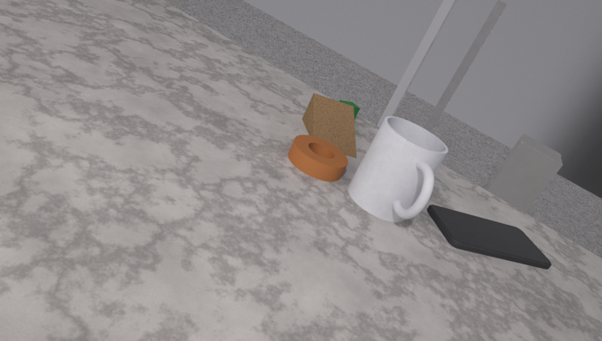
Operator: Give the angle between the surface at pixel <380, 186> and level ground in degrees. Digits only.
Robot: 90
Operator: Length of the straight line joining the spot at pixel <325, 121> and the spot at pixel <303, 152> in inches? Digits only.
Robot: 4.7
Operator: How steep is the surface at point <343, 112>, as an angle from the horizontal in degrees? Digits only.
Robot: 28
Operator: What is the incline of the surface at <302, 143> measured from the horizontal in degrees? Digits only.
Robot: 0
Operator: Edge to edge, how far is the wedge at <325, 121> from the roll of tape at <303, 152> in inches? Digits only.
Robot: 0.7
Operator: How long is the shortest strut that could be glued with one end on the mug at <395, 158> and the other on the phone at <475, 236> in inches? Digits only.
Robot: 1.3
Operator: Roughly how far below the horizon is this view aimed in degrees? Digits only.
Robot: 26
